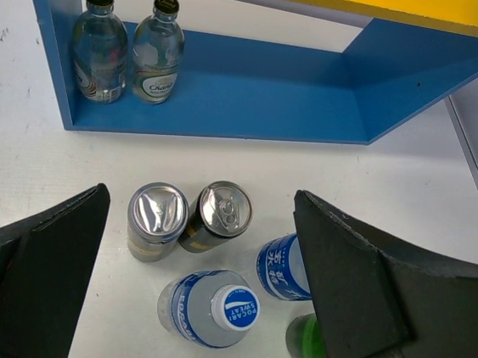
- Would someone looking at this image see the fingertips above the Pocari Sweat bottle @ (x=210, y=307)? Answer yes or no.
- Yes.
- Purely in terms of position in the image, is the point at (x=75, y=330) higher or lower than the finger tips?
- Lower.
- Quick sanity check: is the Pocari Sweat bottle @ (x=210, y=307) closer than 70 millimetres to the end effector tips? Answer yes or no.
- No.
